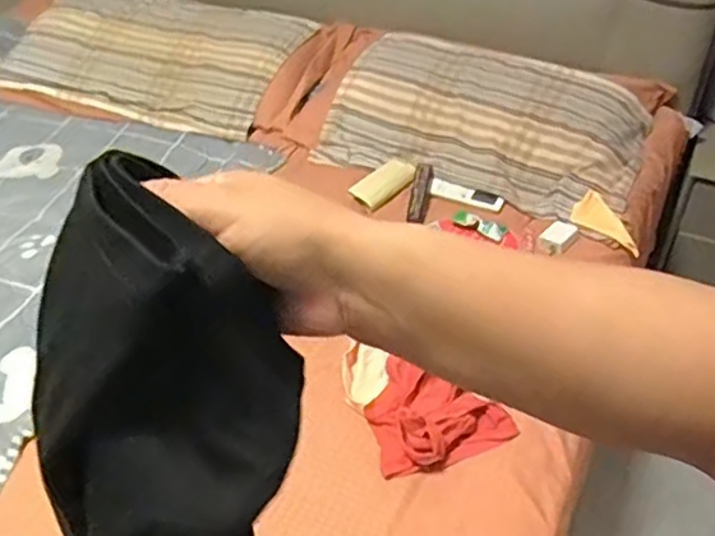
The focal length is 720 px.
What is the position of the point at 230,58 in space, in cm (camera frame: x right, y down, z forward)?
(-30.4, -50.8, 179.2)

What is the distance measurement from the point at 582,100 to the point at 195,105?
895 millimetres

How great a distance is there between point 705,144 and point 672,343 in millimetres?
1537

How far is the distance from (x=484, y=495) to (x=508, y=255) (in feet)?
2.365

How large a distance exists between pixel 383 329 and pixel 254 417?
0.226 feet

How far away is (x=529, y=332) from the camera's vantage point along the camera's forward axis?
0.318 m

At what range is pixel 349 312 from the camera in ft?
1.069

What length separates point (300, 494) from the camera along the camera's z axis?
3.238ft

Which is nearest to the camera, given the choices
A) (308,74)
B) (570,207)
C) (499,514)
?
(499,514)

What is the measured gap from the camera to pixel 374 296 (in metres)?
0.318

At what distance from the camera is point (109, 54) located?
1.900m

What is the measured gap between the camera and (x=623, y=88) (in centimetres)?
157.6

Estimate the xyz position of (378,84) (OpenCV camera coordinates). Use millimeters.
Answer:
(51, -424, 1687)

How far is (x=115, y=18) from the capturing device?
199.3 centimetres

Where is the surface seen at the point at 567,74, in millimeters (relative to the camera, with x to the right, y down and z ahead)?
(472, -433, 1599)

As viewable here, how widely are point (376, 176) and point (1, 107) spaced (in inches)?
38.91

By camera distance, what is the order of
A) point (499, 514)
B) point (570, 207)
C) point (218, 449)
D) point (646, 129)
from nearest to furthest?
point (218, 449)
point (499, 514)
point (570, 207)
point (646, 129)

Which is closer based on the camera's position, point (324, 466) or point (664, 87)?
point (324, 466)

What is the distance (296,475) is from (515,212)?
72.7cm

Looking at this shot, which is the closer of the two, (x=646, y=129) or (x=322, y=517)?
(x=322, y=517)

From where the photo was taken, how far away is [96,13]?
201.8cm

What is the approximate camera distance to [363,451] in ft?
3.379

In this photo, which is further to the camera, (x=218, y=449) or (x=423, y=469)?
(x=423, y=469)
